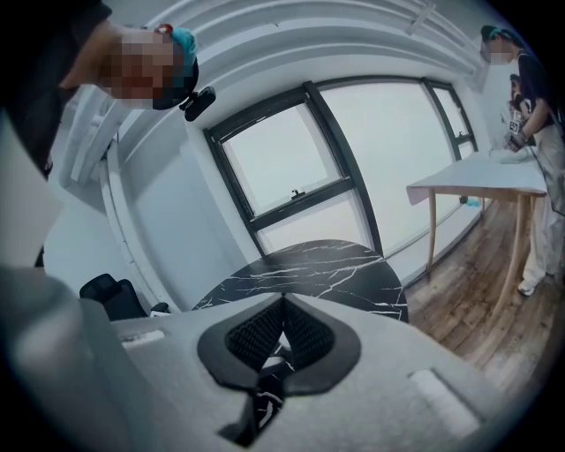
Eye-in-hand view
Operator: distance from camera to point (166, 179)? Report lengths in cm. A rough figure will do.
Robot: 70cm
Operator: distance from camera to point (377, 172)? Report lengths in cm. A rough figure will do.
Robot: 96cm
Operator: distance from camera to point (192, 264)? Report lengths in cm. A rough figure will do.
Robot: 80cm
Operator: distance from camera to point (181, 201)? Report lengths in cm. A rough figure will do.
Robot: 72cm
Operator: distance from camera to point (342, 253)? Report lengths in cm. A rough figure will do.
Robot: 45cm
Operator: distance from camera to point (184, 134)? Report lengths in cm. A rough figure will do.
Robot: 63cm
